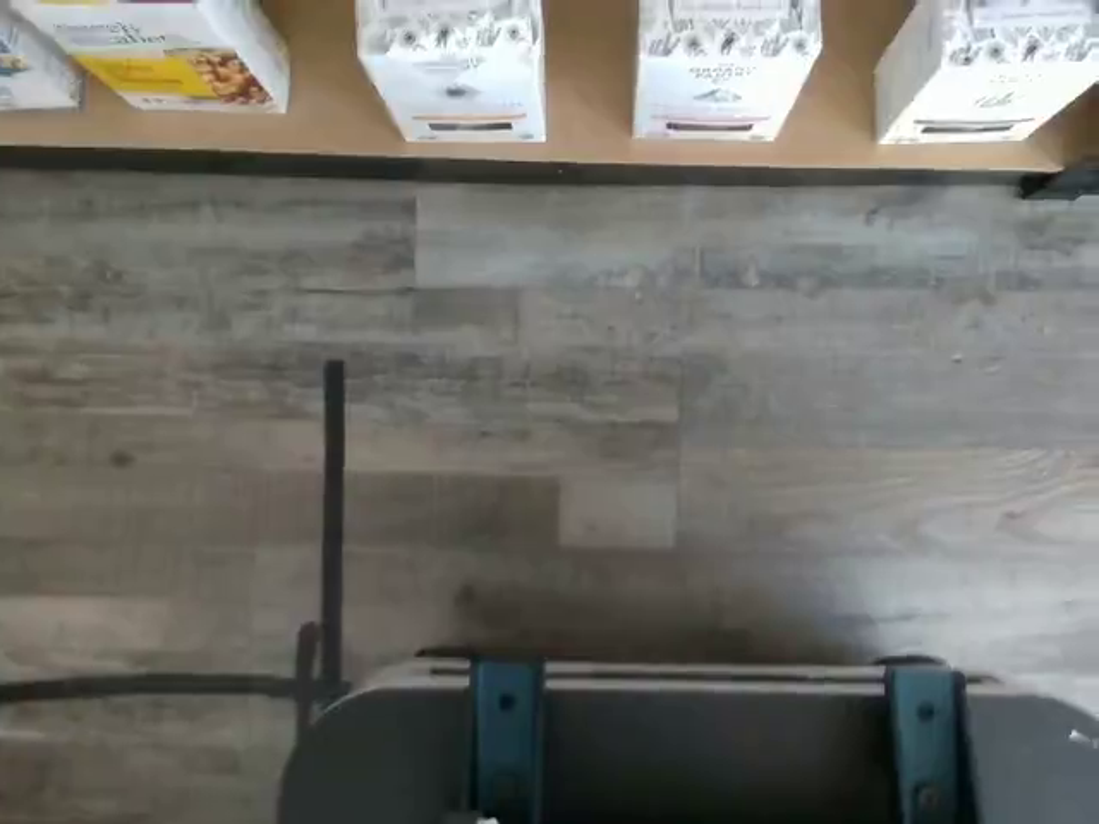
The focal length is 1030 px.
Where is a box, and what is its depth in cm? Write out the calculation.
Location: (455, 69)
Edges: (366, 71), (543, 71)
Span in pixels = 543 - 366 = 177 px
True span ~ 12.5 cm
Depth = focal length * true span / span in pixels = 1030 * 12.5 / 177 = 72.7 cm
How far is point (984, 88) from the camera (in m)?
0.741
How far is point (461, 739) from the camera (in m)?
0.590
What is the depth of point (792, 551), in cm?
92.8
